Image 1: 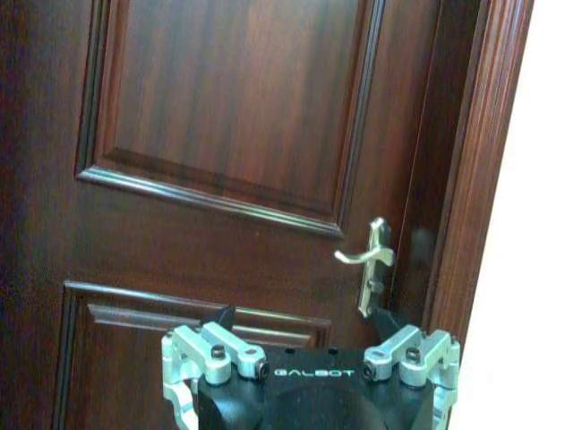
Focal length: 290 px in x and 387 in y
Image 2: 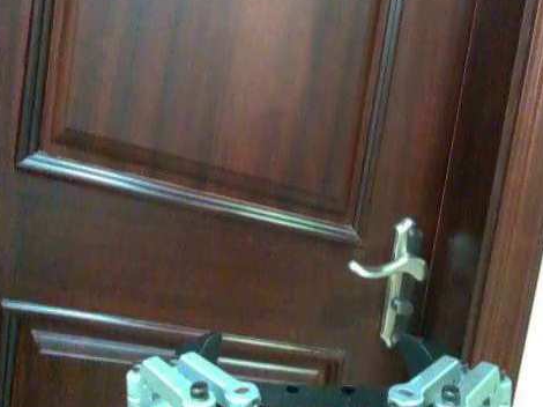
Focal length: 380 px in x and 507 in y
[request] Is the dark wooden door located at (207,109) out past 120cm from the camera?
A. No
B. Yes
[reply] A
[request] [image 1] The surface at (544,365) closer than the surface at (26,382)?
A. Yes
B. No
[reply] B
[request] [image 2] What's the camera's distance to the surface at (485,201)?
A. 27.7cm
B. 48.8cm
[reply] B
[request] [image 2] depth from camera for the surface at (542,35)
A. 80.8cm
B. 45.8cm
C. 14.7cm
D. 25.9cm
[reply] B
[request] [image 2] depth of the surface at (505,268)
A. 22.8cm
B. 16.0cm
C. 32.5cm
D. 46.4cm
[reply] D
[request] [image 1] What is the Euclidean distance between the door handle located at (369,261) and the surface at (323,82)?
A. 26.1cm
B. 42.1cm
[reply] A
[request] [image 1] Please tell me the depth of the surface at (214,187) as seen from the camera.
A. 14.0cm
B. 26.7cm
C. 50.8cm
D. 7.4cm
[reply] C
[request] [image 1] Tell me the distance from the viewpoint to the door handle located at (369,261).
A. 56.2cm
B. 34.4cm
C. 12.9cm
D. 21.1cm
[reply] A
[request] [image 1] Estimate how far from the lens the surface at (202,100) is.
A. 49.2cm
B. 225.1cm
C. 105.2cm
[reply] A
